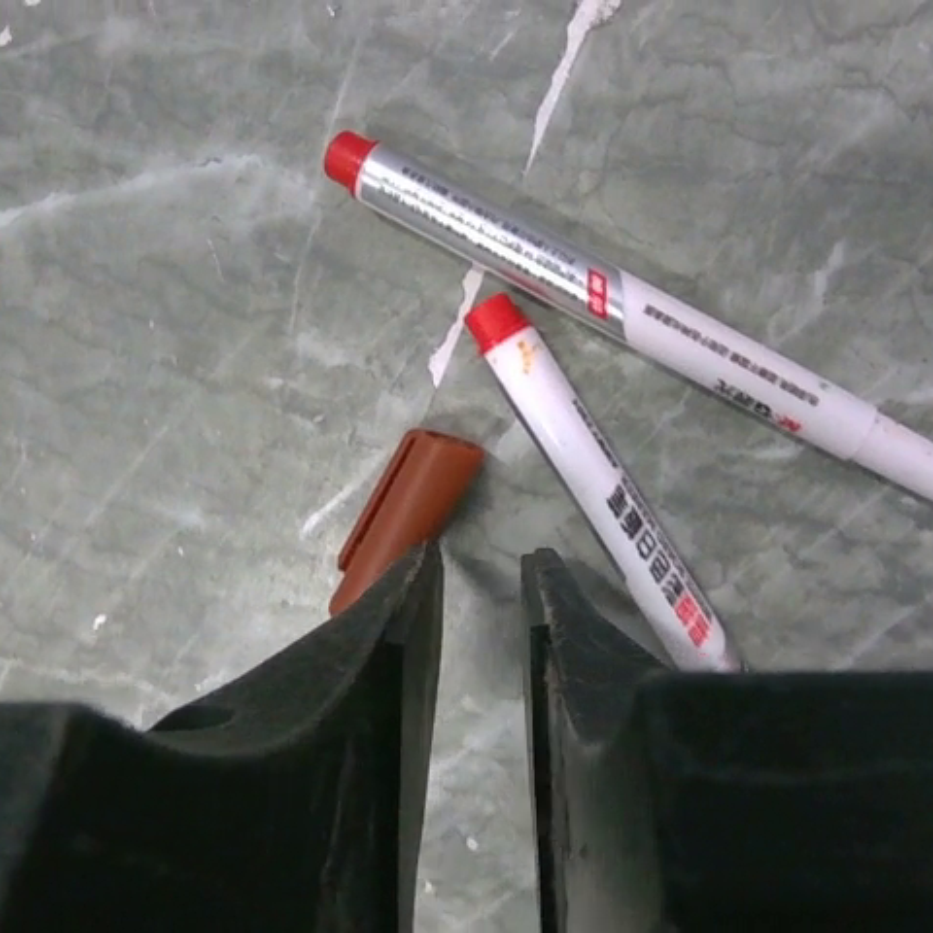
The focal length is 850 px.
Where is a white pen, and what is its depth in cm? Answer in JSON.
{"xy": [549, 267], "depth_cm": 13.7}
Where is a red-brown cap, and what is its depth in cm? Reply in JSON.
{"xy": [434, 467], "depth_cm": 14.8}
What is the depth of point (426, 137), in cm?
14.7
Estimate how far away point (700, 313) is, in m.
0.137
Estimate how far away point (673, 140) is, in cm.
13.9
